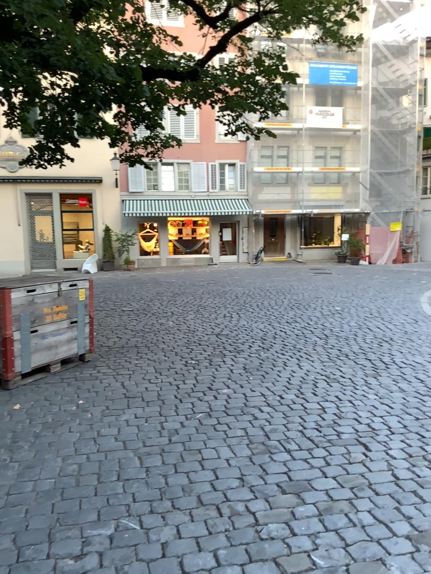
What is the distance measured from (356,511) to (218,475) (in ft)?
2.63

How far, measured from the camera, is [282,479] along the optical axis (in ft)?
9.04

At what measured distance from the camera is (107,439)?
10.8 ft

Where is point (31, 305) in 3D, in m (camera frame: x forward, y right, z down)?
(4.66, -1.79, 0.24)

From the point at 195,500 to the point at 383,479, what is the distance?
110cm

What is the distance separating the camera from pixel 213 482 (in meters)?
2.73

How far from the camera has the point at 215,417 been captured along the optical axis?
3.72 meters

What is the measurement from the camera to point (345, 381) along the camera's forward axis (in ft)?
15.0

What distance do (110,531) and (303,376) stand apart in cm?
283

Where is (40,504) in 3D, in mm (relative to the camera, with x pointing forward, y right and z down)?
(2521, -923, 1187)

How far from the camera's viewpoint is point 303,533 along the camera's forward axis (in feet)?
7.41

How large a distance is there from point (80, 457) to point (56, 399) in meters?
1.18

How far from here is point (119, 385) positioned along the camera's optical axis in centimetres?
448

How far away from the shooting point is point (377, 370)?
16.1ft

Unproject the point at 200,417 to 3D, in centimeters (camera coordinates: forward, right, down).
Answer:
(372, -12, 107)

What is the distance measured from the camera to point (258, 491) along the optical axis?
2631 millimetres
